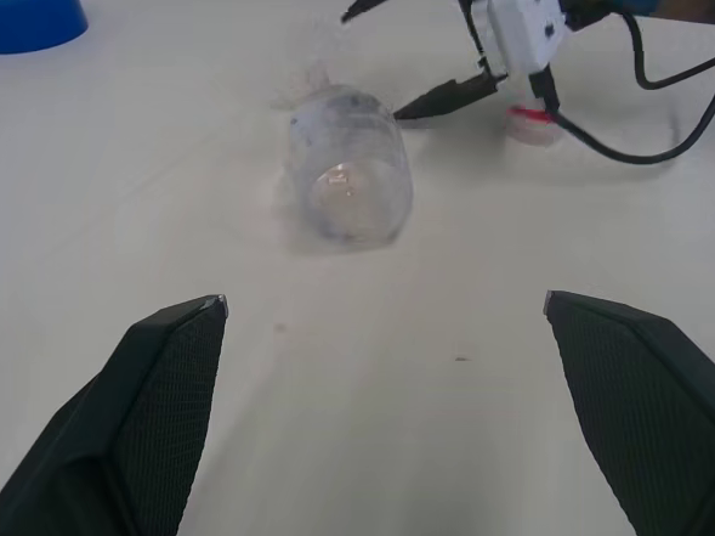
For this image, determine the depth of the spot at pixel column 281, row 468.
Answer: Approx. 17.3 centimeters.
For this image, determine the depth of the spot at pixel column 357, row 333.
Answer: Approx. 21.9 centimeters.
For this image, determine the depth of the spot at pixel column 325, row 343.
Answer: Approx. 21.6 centimeters.
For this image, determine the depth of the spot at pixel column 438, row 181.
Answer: Approx. 30.2 centimeters.
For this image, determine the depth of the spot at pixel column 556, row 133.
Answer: Approx. 32.9 centimeters.
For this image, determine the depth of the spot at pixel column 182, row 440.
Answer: Approx. 7.6 centimeters.
